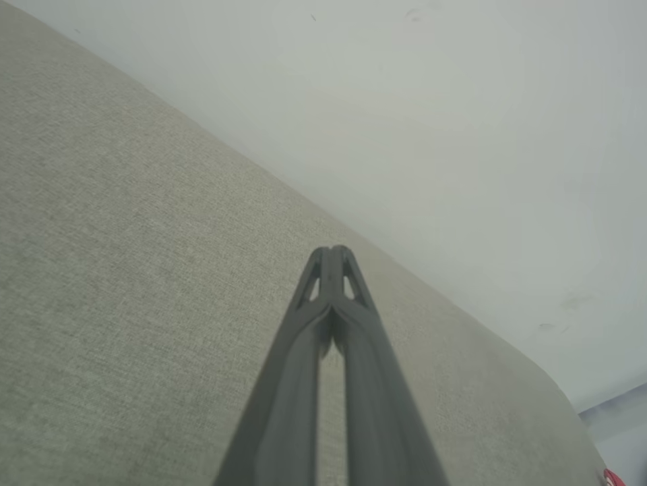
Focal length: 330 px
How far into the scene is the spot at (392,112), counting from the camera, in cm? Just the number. 52.9
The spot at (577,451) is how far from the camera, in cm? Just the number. 42.3
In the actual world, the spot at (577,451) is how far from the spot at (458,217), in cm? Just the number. 40.8
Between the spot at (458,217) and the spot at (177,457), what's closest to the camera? spot at (177,457)
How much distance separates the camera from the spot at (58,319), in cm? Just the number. 16.5
